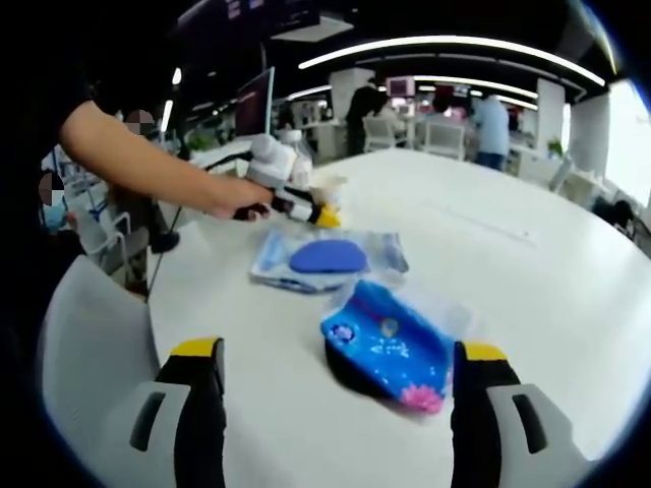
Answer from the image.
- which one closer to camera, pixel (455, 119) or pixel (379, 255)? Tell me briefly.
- For pixel (455, 119) versus pixel (379, 255), closer to the camera is pixel (379, 255).
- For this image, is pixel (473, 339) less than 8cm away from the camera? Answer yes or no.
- No.
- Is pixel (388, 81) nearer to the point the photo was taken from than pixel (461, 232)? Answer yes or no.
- No.
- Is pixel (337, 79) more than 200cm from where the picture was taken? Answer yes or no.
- Yes.
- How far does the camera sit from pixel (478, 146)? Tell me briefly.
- Pixel (478, 146) lies at roughly 185cm from the camera.
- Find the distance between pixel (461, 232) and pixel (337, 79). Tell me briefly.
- Taking depth into account, pixel (461, 232) and pixel (337, 79) are 561cm apart.
